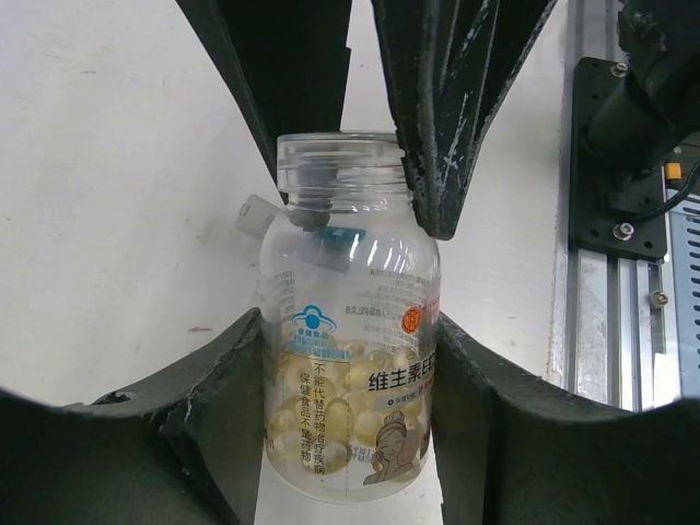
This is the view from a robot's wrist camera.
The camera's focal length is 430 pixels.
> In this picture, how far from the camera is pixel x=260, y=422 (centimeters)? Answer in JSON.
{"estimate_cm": 12.0}
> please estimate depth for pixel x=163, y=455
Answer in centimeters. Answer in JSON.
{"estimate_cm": 6.1}
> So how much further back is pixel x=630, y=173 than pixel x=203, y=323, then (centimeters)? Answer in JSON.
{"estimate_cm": 4.4}
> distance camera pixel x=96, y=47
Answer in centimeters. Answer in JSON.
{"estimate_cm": 38.8}
